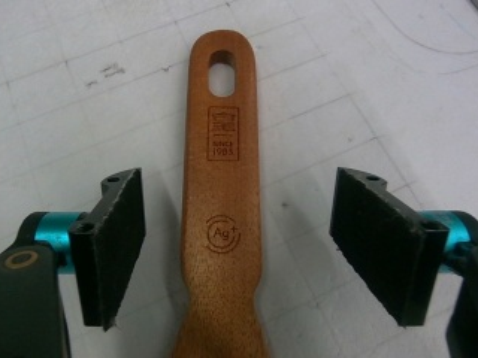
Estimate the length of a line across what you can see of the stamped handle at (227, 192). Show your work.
True size ≈ 2.4 cm
Edges: (184, 194), (258, 192)
Size in the image = √((258 - 184)² + (194 - 192)²) = 74 px
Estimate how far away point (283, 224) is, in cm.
10.9
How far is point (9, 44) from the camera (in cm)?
13.1
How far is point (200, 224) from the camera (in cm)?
9.9
